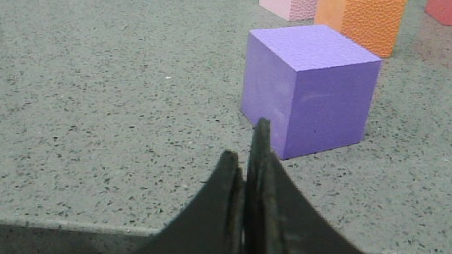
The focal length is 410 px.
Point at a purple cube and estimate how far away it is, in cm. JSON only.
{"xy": [309, 81], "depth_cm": 22.3}
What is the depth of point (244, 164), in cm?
23.8
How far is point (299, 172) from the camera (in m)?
0.235
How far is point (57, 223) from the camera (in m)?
0.186
